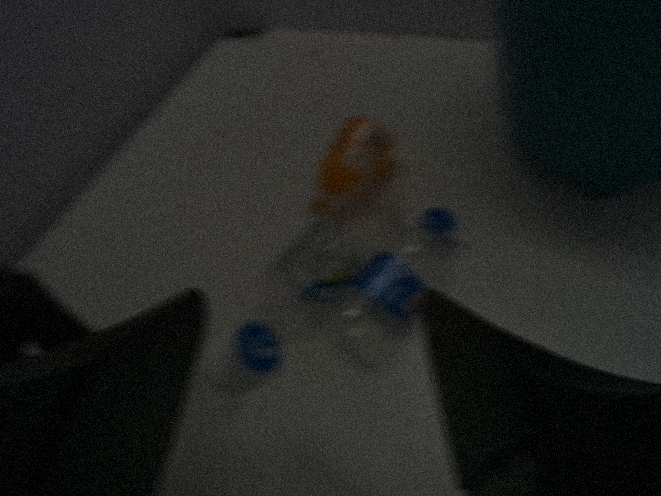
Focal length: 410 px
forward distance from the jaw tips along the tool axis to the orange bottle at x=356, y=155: 11in.
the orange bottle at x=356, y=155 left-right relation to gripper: Right.
